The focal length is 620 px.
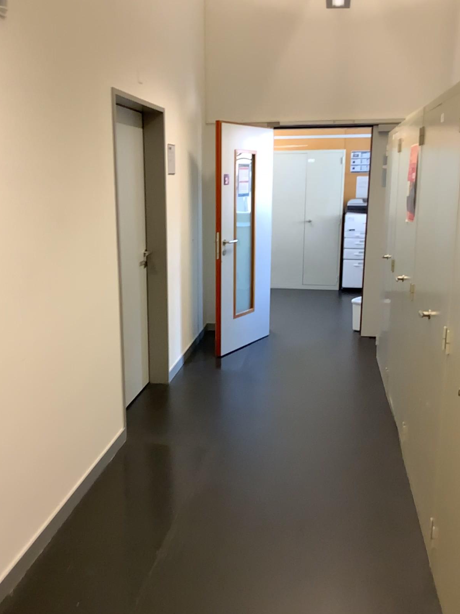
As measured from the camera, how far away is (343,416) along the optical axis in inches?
160

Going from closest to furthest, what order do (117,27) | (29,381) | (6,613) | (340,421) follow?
(6,613), (29,381), (117,27), (340,421)

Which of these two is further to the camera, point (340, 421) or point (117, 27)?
point (340, 421)

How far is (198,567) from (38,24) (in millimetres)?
2266

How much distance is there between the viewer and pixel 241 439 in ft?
12.2

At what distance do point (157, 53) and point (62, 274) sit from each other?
6.96 ft

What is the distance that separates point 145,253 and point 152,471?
1759mm

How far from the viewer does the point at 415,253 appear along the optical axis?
275 cm

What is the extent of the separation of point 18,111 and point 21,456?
52.7 inches

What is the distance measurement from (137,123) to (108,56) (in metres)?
1.05

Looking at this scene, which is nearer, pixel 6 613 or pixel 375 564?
pixel 6 613

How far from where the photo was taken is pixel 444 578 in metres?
2.08

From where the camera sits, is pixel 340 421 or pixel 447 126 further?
pixel 340 421

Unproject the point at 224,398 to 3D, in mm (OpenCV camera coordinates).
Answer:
(-41, 654, 4394)

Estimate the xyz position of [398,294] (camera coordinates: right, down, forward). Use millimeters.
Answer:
(1046, -78, 3850)

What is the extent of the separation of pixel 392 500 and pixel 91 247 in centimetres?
195

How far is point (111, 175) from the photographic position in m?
3.39

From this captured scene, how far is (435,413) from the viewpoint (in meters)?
2.42

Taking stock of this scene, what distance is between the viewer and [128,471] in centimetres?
331

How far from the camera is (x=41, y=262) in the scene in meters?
2.54

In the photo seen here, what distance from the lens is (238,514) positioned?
2892 mm

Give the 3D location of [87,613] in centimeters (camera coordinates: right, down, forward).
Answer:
(-52, 111, 224)

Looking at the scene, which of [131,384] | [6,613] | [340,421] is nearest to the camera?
[6,613]
